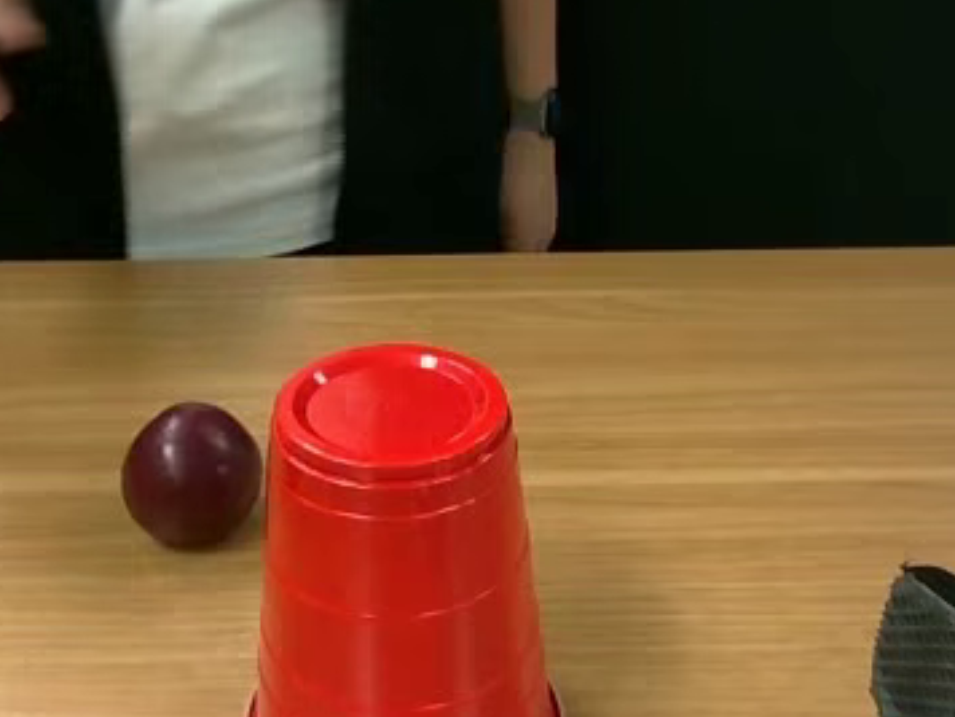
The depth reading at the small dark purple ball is 37.4 centimeters.
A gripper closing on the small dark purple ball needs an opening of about 5.2 centimeters.
